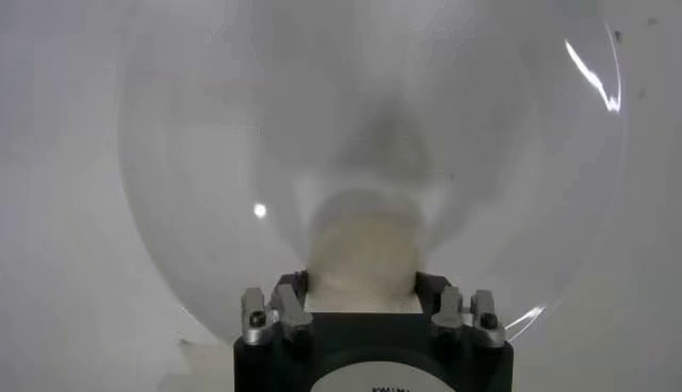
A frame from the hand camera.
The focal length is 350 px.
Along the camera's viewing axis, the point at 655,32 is 24.5 cm out.
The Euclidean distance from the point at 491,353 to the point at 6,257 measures 29.7 cm.
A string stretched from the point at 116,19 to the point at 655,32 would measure 35.9 cm.
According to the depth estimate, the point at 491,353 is 14.3 cm from the camera.
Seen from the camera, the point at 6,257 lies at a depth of 23.1 cm.
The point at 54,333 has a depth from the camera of 24.0 cm.
